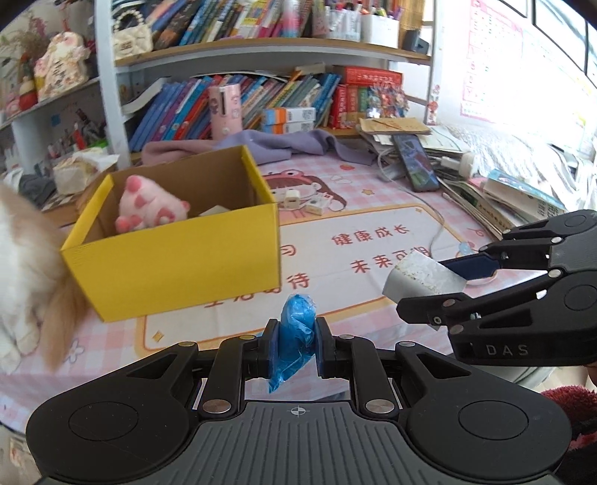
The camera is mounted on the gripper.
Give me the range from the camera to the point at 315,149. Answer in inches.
27.5
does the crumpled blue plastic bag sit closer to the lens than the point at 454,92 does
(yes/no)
Yes.
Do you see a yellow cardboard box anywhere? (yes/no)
Yes.
